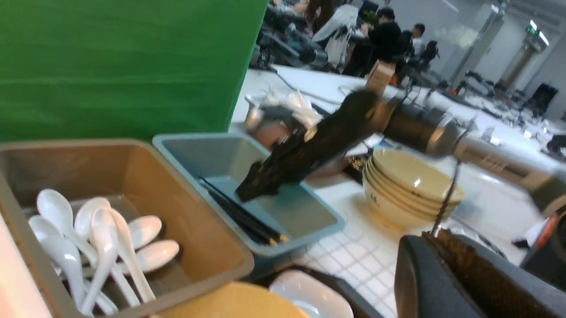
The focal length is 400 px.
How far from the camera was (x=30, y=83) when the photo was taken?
49.3 cm

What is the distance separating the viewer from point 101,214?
52.5cm

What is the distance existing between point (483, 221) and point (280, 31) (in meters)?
1.023

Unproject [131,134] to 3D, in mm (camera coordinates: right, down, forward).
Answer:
(-247, -48, 648)

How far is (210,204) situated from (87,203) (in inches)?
6.66

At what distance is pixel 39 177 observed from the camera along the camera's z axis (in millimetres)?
539

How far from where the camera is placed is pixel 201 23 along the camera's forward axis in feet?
2.013

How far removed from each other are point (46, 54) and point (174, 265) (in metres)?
0.317

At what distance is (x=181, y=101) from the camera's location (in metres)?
0.679

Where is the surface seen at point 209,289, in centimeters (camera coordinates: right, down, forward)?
(-8.1, 13.4, 42.9)

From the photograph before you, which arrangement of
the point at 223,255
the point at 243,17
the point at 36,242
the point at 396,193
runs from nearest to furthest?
1. the point at 36,242
2. the point at 223,255
3. the point at 243,17
4. the point at 396,193

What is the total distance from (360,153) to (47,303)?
32.50 inches

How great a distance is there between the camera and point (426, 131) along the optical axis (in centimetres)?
44.2

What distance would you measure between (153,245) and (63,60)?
264 mm

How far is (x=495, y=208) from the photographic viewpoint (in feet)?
3.847

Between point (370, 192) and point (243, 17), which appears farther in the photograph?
point (370, 192)

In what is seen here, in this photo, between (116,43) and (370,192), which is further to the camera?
(370,192)

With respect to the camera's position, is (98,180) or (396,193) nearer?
(98,180)

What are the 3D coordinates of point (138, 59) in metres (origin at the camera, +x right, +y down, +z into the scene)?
(-0.210, -0.150, 0.576)

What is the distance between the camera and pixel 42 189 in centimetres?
55.1

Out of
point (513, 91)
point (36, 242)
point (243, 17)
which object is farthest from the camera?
point (513, 91)

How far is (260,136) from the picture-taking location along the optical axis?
1030 millimetres

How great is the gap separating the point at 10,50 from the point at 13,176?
0.528 ft
